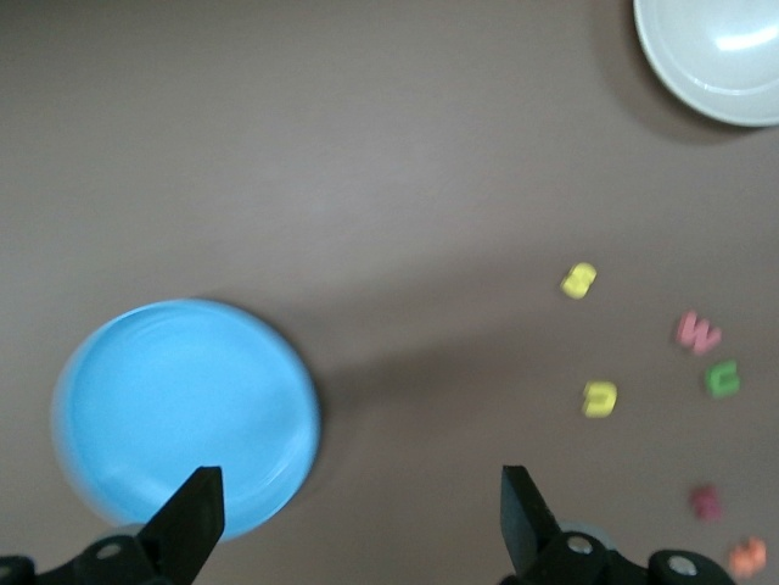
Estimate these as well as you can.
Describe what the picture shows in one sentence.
A robot gripper's two black fingers reach over a grey-brown surface holding a blue plate, part of a white dish and several small colourful letter-shaped pieces.
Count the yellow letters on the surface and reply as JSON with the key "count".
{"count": 2}
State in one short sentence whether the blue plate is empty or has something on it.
The blue plate is empty.
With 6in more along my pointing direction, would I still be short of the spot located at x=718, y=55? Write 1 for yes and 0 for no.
1
